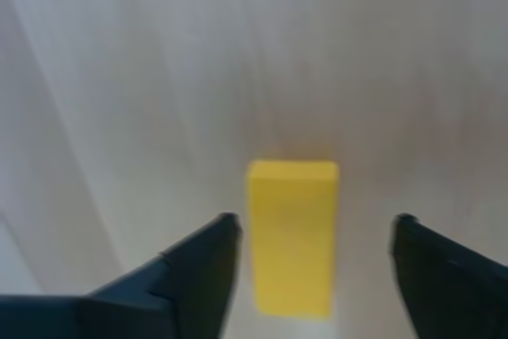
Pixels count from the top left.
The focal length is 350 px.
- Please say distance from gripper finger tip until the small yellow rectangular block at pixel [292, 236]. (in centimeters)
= 0.9
